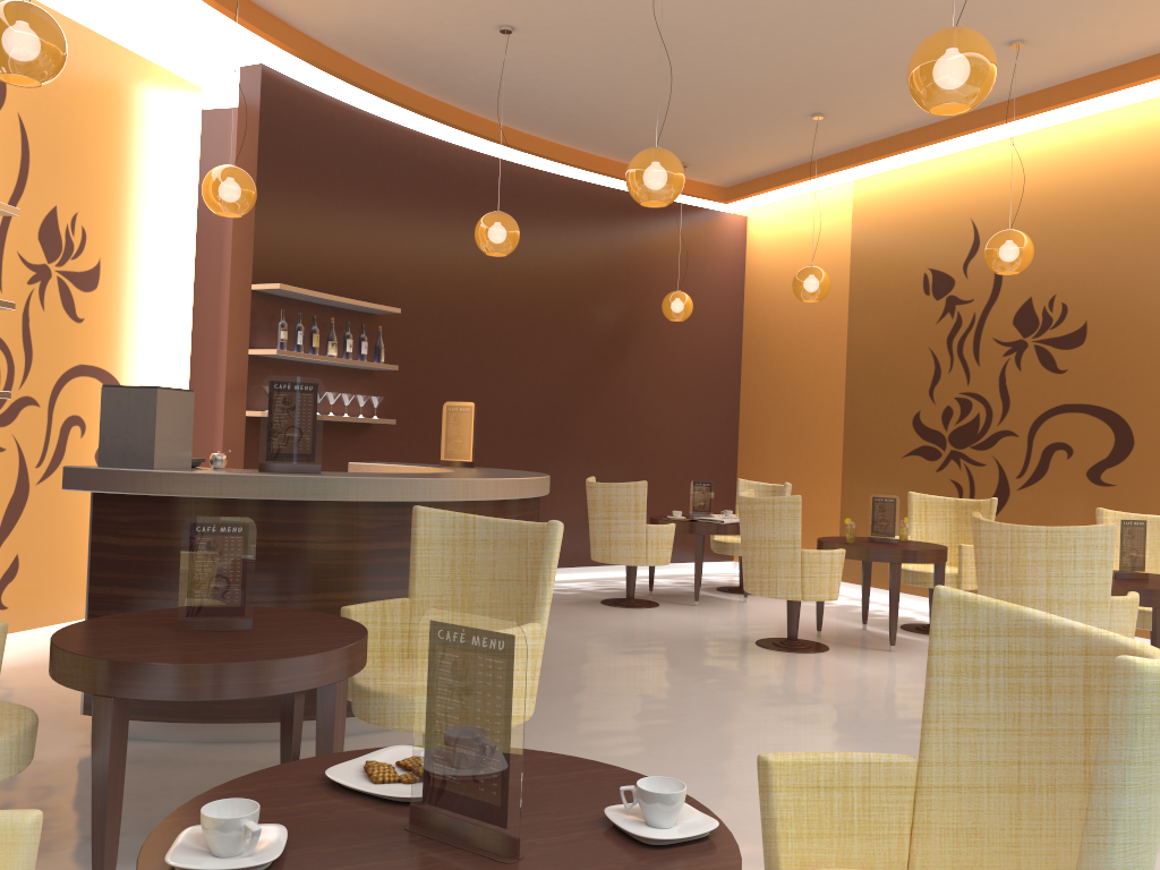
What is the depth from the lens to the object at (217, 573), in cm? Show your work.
Edge pixels: (220, 517), (214, 629)
True size across the view ≈ 33.4 cm
Size in pixels = sqrt((220 - 214)^2 + (629 - 517)^2) = 112 px
Focal length ≈ 1000 px
Distance = focal length * true size / size in pixels = 1000 * 33.4 / 112 = 298.2 cm
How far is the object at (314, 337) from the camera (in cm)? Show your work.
Edge pixels: (314, 315), (313, 354)
True size across the view ≈ 28.8 cm
Size in pixels = sqrt((314 - 313)^2 + (354 - 315)^2) = 39 px
Distance = focal length * true size / size in pixels = 1000 * 28.8 / 39 = 738.5 cm
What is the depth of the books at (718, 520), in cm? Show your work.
Edge pixels: (692, 520), (739, 520)
True size across the view ≈ 39.3 cm
Size in pixels = 739 - 692 = 47 px
Distance = focal length * true size / size in pixels = 1000 * 39.3 / 47 = 836.2 cm
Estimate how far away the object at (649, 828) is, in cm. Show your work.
Edge pixels: (609, 819), (716, 819)
True size across the view ≈ 16.6 cm
Size in pixels = 716 - 609 = 107 px
Distance = focal length * true size / size in pixels = 1000 * 16.6 / 107 = 155.1 cm
